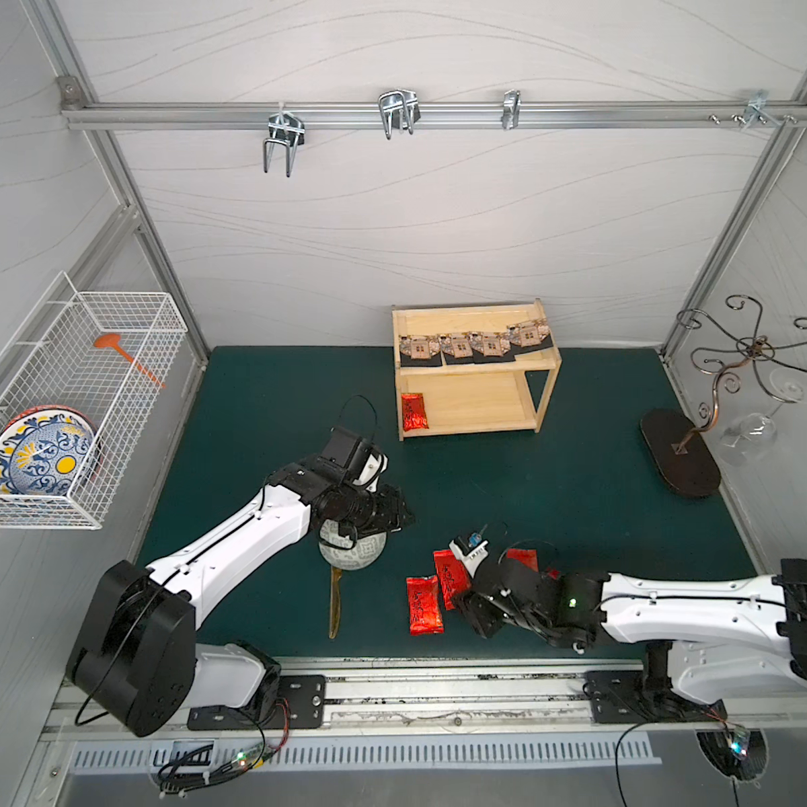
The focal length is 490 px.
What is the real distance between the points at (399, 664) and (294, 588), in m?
0.219
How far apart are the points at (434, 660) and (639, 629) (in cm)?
38.7
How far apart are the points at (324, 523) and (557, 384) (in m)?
0.538
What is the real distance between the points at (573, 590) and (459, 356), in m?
0.469
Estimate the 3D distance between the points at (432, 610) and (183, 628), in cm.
49.1
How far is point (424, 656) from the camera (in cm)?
80.3
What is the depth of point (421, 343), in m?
0.954
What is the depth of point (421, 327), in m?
0.989
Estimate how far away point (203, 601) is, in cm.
45.0
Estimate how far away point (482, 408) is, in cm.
109.6
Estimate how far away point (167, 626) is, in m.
0.410
